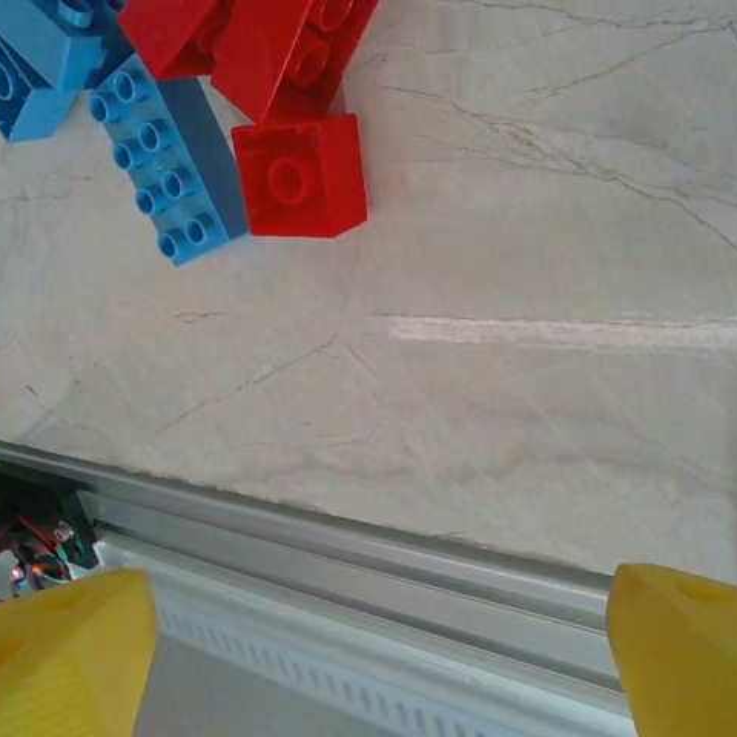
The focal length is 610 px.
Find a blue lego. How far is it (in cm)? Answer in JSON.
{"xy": [166, 134], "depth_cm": 19.0}
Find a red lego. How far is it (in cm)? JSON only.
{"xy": [300, 168], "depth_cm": 16.9}
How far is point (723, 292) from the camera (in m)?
0.149
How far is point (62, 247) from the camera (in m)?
0.279
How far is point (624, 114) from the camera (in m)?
0.143
